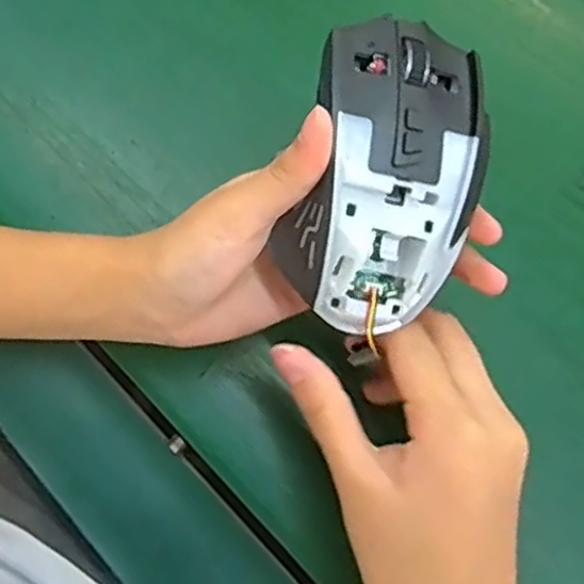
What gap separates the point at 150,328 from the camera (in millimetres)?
278

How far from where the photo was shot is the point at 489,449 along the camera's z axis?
258 millimetres

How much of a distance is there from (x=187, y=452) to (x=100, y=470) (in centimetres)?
4.5

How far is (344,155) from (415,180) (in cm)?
2.6

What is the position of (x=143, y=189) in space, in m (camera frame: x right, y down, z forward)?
(-0.079, -0.055, 0.353)

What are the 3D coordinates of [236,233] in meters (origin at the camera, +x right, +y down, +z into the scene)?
(-0.021, -0.022, 0.249)

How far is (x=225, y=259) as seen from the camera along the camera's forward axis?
253 mm

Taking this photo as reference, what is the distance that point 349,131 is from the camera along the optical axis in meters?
0.235

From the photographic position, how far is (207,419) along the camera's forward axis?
0.338m

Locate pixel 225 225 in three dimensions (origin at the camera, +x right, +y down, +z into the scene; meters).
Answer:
(-0.025, -0.025, 0.248)

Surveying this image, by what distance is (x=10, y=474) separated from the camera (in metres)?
0.527

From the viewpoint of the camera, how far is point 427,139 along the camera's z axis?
241 mm

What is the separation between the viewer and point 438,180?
0.246 meters

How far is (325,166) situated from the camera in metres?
0.235
